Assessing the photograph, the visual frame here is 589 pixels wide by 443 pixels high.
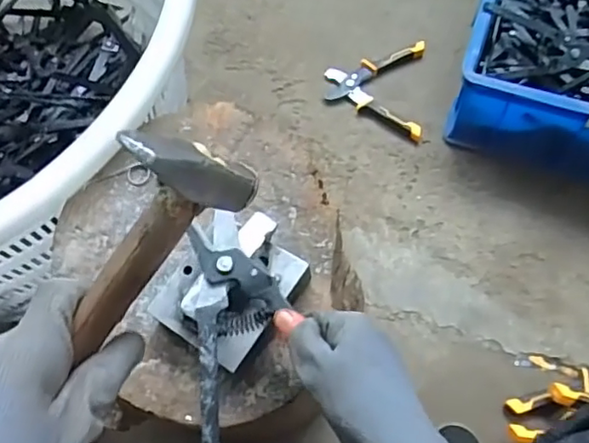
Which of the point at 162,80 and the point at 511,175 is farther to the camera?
the point at 511,175

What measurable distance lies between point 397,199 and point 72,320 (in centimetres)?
60.8

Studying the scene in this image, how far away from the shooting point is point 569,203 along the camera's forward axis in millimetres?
816

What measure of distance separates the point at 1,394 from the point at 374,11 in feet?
2.87

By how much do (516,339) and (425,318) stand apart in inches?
4.46

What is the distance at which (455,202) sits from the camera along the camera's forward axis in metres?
0.81

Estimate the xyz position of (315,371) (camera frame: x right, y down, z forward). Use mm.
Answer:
(12, 88, 351)

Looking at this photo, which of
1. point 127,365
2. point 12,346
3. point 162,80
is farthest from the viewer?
point 162,80

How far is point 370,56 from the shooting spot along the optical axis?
92.5cm

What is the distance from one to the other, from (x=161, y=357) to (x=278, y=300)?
4.58 inches

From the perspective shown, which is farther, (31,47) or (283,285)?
(31,47)

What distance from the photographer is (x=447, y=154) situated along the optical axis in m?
0.85

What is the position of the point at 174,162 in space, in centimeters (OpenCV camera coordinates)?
(-4.7, -2.3, 23.5)

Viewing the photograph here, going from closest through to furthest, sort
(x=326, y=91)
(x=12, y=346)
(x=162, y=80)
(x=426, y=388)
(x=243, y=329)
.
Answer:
(x=12, y=346) < (x=243, y=329) < (x=162, y=80) < (x=426, y=388) < (x=326, y=91)

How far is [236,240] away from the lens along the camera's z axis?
0.42m

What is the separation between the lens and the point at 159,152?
22.9 centimetres

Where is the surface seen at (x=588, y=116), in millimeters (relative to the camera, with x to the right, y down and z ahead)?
(345, -123, 701)

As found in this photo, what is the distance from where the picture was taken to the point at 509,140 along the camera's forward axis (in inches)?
32.05

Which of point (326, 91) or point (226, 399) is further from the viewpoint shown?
point (326, 91)

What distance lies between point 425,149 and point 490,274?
0.20 m

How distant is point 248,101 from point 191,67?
0.12m

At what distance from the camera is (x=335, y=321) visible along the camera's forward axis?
1.218 feet

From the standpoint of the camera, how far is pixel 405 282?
0.76m
